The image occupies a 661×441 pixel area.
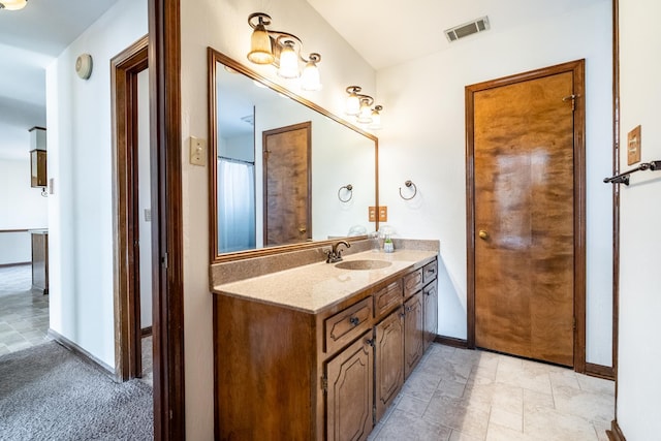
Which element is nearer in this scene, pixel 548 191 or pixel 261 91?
pixel 261 91

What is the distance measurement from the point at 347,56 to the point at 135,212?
1.96 metres

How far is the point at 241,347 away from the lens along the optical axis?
1273mm

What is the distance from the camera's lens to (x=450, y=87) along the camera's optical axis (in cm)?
252

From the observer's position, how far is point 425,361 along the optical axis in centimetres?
224

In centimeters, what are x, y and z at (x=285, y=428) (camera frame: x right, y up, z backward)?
(-17, -78, -114)

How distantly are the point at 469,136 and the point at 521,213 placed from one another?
0.71 meters

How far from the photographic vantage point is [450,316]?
255 centimetres

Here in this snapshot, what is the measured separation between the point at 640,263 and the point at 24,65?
175 inches

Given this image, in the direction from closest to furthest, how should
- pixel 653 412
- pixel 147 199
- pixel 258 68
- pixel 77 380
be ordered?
pixel 653 412 < pixel 258 68 < pixel 77 380 < pixel 147 199

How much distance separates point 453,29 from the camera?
2268mm

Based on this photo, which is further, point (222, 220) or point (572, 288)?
point (572, 288)

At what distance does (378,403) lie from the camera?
151cm

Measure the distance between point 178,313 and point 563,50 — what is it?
2885mm

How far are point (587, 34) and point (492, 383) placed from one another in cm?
242

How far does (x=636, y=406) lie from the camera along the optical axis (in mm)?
1179

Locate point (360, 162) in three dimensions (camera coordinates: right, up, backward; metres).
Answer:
(0.27, 0.52, -2.70)

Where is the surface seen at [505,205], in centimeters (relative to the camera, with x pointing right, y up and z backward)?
(134, 12, -230)

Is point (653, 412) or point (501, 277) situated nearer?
point (653, 412)

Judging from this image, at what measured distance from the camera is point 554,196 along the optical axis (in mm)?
2131

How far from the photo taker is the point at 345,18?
213 cm

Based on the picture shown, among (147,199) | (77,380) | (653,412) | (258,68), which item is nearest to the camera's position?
(653,412)

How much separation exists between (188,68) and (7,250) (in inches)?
323
